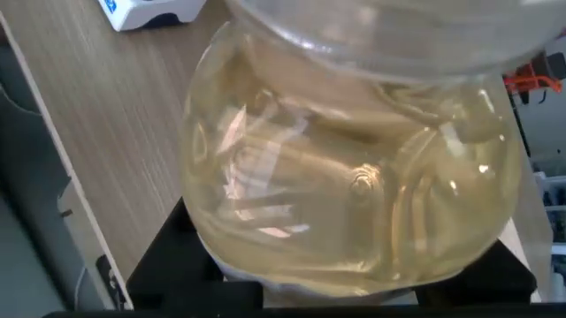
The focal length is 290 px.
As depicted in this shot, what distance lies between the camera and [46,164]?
2.657 ft

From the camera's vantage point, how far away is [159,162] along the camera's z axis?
0.34 metres

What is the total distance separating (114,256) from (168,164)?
0.375 feet

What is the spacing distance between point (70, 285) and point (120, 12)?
82.4 cm

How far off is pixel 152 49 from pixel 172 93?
0.06 m

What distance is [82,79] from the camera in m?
0.31

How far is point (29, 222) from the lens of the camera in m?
0.77

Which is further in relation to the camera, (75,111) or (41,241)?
(41,241)

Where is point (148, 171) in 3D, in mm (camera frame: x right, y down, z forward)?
(-153, 17, 331)

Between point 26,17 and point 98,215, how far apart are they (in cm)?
21.5

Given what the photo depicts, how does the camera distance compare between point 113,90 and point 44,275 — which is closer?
point 113,90

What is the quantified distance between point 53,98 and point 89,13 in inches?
4.48

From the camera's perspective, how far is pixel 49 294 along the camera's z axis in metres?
0.77

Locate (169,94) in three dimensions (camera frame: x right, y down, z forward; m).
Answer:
(-0.143, -0.081, 0.367)

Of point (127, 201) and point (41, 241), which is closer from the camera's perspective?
point (127, 201)

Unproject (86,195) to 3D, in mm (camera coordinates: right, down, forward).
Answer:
(-197, 39, 288)

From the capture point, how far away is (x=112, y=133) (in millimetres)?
317

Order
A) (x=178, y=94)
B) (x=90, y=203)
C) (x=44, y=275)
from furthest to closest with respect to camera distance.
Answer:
(x=44, y=275)
(x=178, y=94)
(x=90, y=203)

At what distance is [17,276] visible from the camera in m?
0.73

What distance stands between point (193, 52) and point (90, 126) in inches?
6.73

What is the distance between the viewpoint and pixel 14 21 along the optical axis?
0.28 m

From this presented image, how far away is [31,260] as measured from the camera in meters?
0.76

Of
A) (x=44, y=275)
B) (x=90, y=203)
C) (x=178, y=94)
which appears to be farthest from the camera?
(x=44, y=275)
